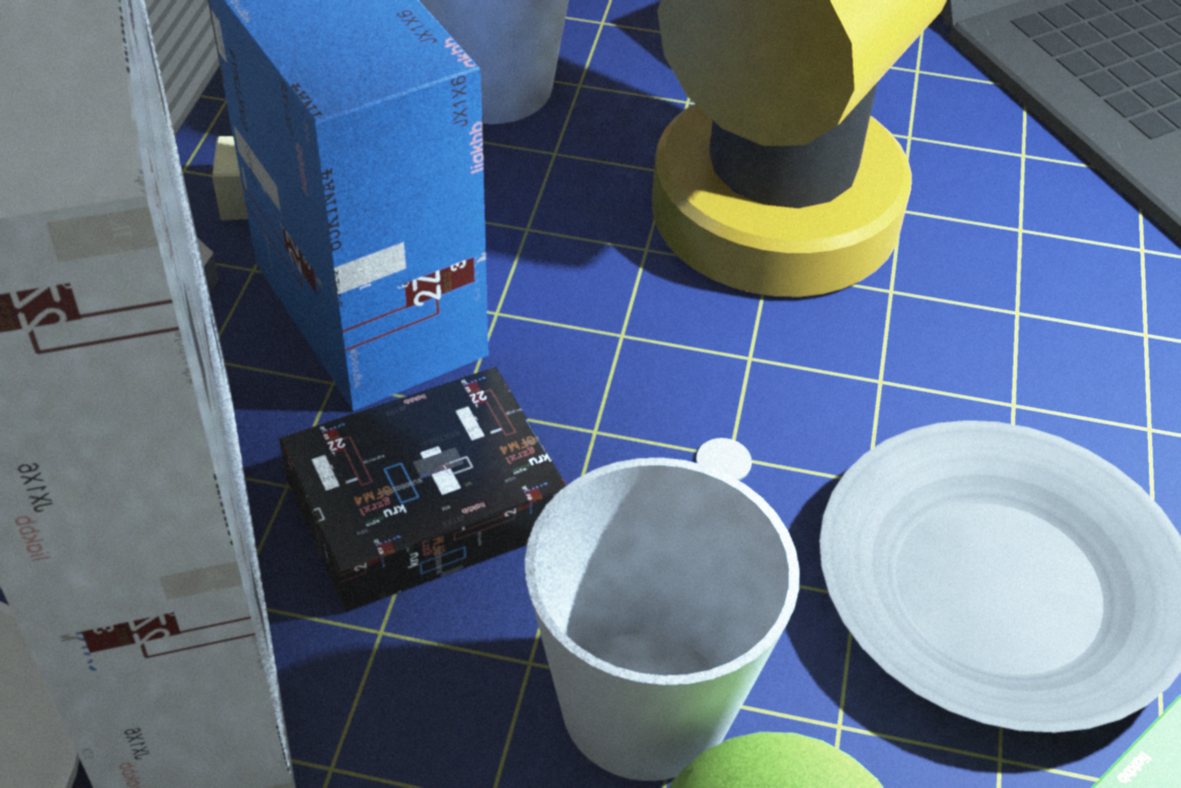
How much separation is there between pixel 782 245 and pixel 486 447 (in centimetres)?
16.9

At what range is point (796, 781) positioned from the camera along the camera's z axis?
44.7 centimetres

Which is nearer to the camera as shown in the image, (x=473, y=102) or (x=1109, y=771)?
(x=1109, y=771)

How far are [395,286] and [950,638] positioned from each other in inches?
9.95

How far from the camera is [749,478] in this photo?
61.8 cm

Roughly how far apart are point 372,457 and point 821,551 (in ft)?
0.577

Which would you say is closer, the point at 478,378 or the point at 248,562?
the point at 248,562

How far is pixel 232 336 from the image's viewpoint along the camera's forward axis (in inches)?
26.04

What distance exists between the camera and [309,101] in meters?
0.528

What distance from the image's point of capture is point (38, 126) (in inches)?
12.61

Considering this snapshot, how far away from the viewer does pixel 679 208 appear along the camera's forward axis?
2.230ft

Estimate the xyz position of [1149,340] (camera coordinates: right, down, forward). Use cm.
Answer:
(25.1, -2.4, 67.7)

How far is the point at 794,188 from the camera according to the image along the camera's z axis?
0.668 m

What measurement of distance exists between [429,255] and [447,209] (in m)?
0.022

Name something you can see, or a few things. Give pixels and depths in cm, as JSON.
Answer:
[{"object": "box", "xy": [420, 485], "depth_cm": 57.5}, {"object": "plate", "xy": [1007, 575], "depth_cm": 58.5}]

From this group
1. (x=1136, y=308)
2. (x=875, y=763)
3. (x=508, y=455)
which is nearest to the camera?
(x=875, y=763)

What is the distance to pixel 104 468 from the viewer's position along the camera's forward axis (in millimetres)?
364

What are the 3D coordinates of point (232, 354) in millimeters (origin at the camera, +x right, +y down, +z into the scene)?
(-155, -17, 654)
